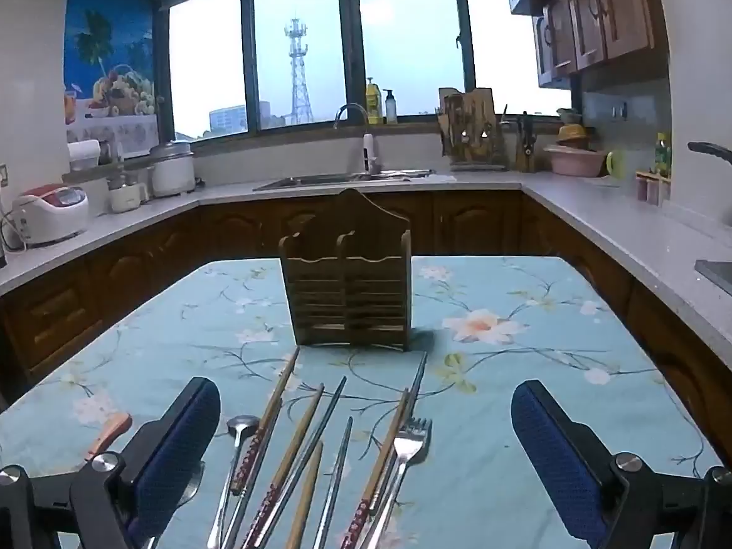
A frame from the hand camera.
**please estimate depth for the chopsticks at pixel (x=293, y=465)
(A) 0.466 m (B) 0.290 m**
(B)

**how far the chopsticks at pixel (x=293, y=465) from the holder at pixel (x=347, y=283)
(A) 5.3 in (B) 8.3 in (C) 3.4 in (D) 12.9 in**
(B)

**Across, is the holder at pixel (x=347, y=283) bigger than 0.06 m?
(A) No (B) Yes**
(B)

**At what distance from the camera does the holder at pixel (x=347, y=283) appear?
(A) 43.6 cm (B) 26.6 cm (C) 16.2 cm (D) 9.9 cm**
(A)

